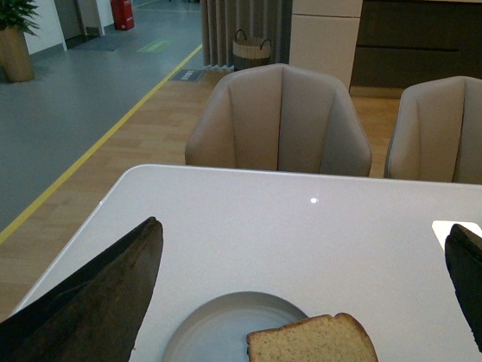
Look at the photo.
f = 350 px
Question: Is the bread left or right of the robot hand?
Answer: right

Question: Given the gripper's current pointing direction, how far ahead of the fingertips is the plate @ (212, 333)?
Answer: approximately 18.6 centimeters

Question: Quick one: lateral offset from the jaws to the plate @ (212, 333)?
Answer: left 8.2 centimeters

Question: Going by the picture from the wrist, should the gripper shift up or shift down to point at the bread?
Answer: down

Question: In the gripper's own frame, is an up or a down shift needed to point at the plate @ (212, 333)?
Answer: down

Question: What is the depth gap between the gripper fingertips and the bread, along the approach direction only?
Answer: approximately 15.8 centimeters

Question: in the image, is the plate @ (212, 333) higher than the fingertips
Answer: no

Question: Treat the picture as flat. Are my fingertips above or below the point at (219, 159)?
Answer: below

